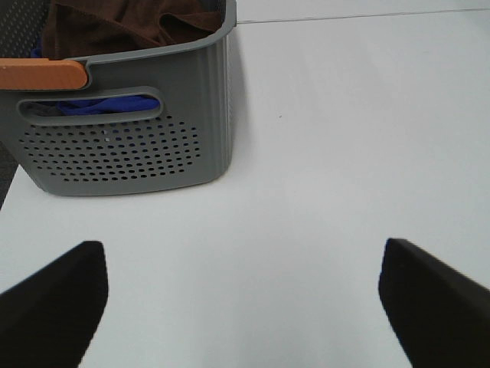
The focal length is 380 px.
- Need to align with the orange handle at pixel column 41, row 74: what's my horizontal and vertical correction in cm? Round it. Positive means left and up.
= 15, 4
- what's the side-to-side gap from the fingers to the grey perforated basket at pixel column 153, row 145
(in cm) Round it. Count left as positive.
= 9
- how far ahead along the gripper direction is the orange handle at pixel column 41, row 74
(in cm) Round it.
= 19
